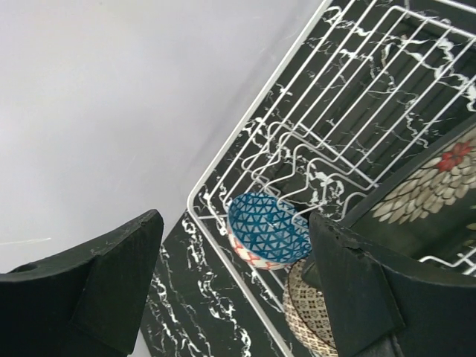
If the dish rack near x=374, y=81 were pushed directly toward the centre of the photo, which way would it move in the image, right or left? -> left
Does the dish rack near x=374, y=81 appear somewhere other than right of the photo's centre? -> no
